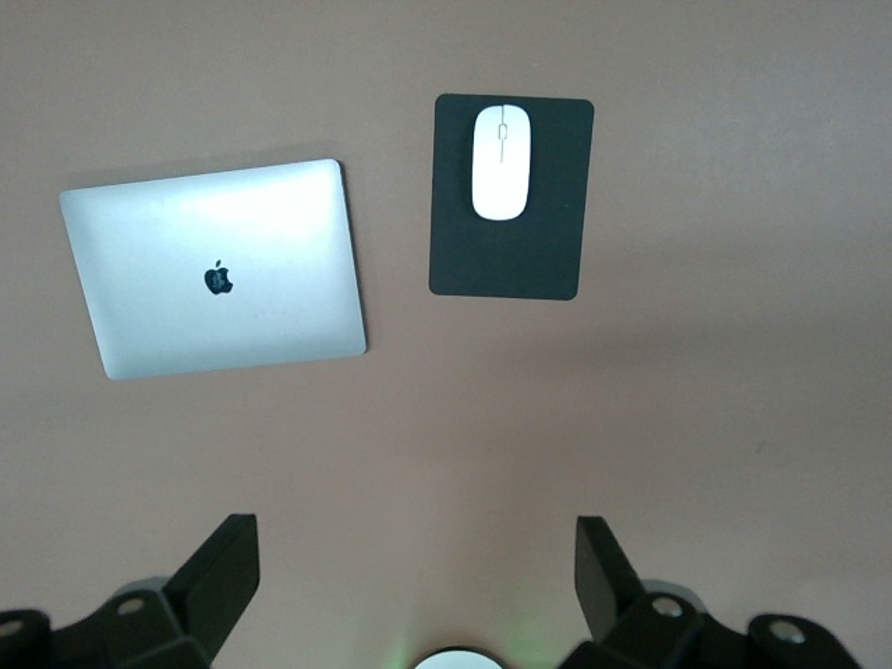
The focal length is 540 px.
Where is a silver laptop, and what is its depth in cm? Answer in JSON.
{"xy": [225, 271], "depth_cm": 58.8}
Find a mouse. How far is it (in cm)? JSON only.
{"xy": [499, 170], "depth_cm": 54.9}
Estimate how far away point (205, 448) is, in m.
0.647
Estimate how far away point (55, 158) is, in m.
0.571
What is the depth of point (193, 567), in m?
0.119
